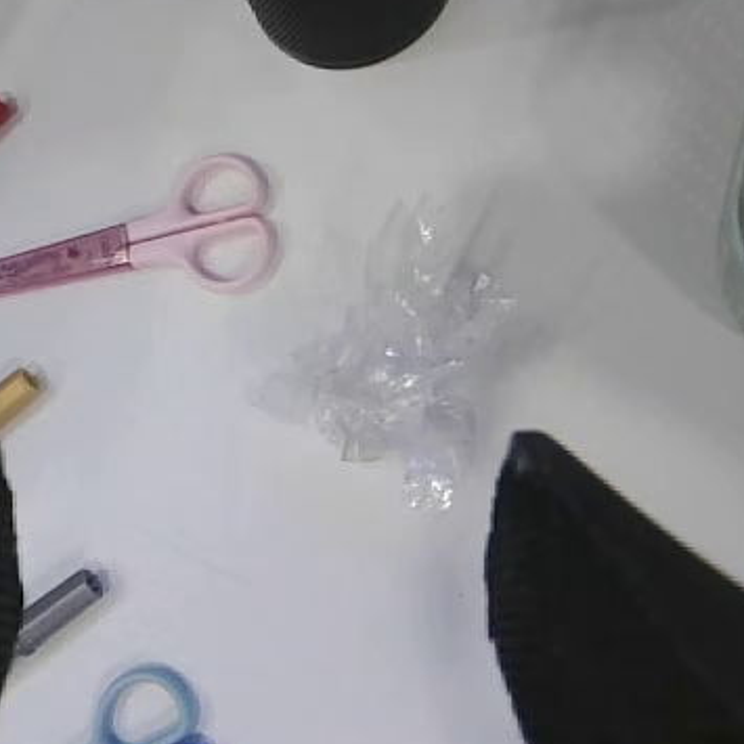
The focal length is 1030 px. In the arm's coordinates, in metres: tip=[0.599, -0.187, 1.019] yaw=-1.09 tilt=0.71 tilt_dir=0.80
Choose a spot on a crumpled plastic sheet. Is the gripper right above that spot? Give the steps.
Crumpled plastic sheet: at (388, 363)
Where the gripper would land: (414, 484)
Gap right in the image: about -0.007 m
Gap up in the image: about 0.040 m
Image right, in the arm's axes = (cos(yaw), sin(yaw)) = (cos(-1.09), sin(-1.09)) = (0.462, -0.887)
Image up, in the arm's axes = (-sin(yaw), cos(yaw)) = (0.887, 0.462)
Move = gap right * image right + gap up * image up = -0.007 * (0.462, -0.887) + 0.040 * (0.887, 0.462) = (0.032, 0.025) m
Target = tip + move = (0.599, -0.187) + (0.032, 0.025) = (0.631, -0.162) m
Length of the move = sqrt(0.032^2 + 0.025^2) = 0.041 m
Lined up (within 0.02 m)? 0.041 >= 0.02, so no
